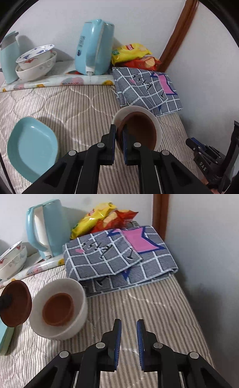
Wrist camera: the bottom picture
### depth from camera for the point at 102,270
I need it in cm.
approx. 25.9cm

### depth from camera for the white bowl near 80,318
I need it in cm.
approx. 17.2cm

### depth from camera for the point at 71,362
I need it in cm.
approx. 6.3cm

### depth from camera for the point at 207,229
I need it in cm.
approx. 22.4cm

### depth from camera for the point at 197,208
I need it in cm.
approx. 22.3cm

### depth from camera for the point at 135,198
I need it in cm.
approx. 38.6cm

